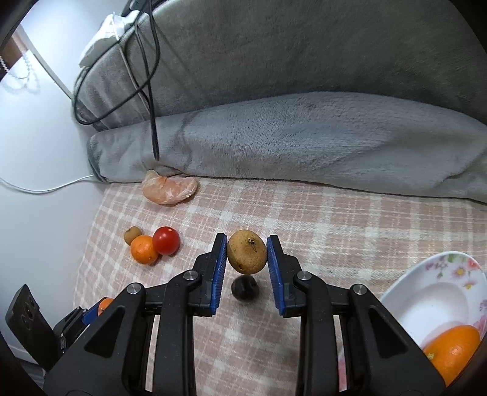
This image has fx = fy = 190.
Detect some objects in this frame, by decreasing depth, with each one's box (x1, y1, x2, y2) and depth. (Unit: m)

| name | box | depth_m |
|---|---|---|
| peeled citrus segment | [142, 170, 198, 205] | 0.224 |
| small brown nut | [124, 226, 143, 246] | 0.215 |
| small orange fruit | [130, 235, 159, 265] | 0.184 |
| red tomato | [152, 226, 180, 255] | 0.184 |
| small orange fruit | [98, 298, 113, 316] | 0.149 |
| black ball | [231, 275, 259, 302] | 0.139 |
| gray blanket | [88, 92, 487, 202] | 0.128 |

